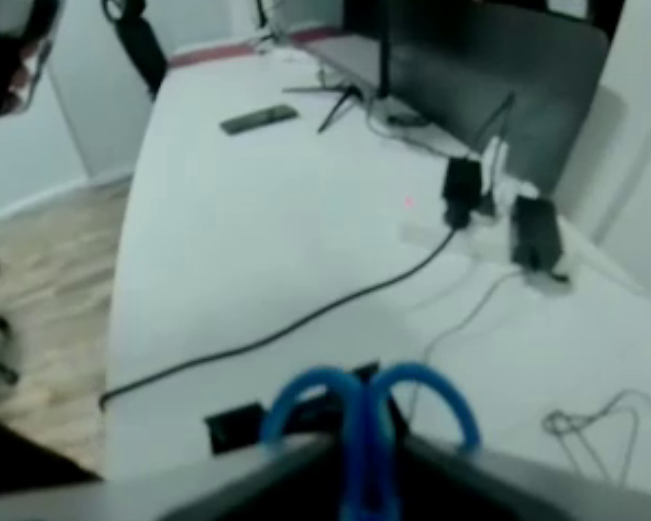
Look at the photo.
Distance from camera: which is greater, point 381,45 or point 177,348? Point 381,45 is further.
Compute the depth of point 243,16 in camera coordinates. Around 1894 mm.
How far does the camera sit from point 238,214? Close to 451 mm.
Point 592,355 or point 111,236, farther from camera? I think point 111,236.
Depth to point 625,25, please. That's 273 mm.
